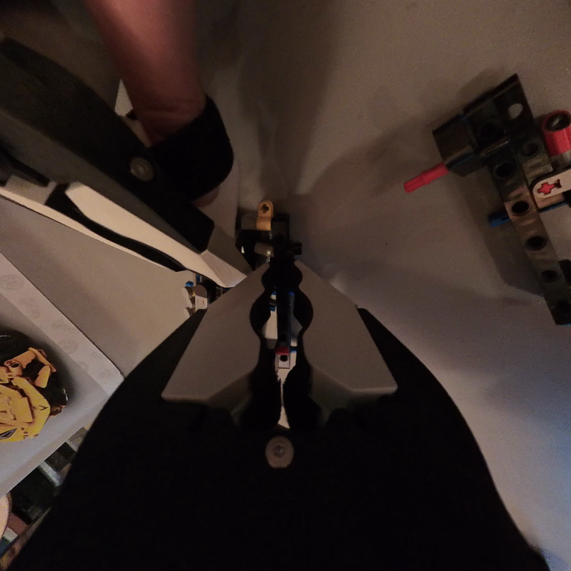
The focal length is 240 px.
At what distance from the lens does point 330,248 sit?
14.9 cm

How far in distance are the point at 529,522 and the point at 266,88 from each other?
0.357m

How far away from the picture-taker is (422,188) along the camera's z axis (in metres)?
0.121

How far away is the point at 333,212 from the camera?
14.0 centimetres

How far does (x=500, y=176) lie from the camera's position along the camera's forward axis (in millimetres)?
93

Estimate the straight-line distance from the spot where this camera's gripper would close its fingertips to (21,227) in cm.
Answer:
28.6

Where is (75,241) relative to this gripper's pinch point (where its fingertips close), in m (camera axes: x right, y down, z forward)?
(-0.196, -0.026, 0.072)

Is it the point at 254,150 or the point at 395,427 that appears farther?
the point at 254,150

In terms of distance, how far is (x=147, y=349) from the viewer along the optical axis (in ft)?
0.854

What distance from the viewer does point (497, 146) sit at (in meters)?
0.084

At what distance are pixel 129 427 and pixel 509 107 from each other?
171mm

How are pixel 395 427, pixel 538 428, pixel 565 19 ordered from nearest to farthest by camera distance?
pixel 395 427 < pixel 565 19 < pixel 538 428

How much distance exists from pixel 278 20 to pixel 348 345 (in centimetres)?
14.9

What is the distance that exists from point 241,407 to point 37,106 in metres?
0.081

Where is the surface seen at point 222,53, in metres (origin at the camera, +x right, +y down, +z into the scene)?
(-0.033, -0.121, 0.124)

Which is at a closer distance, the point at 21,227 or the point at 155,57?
the point at 155,57

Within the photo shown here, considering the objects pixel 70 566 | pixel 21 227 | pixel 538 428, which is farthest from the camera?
pixel 21 227

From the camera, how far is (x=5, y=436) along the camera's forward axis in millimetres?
217

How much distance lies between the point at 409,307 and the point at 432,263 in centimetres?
3.1

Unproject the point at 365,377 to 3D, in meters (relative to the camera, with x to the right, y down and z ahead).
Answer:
(0.023, 0.027, 0.069)

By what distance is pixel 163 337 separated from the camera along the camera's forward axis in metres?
0.242

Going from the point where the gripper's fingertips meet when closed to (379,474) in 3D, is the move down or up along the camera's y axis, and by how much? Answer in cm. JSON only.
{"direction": "down", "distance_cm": 5.1}

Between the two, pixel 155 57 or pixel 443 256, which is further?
pixel 443 256

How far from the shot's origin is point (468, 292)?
134 millimetres

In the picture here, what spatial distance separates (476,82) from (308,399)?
7.01 inches

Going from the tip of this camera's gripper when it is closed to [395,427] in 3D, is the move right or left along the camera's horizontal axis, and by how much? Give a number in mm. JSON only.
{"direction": "right", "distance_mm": 26}

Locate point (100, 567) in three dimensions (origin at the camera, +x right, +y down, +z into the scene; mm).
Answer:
(-28, 43, 36)
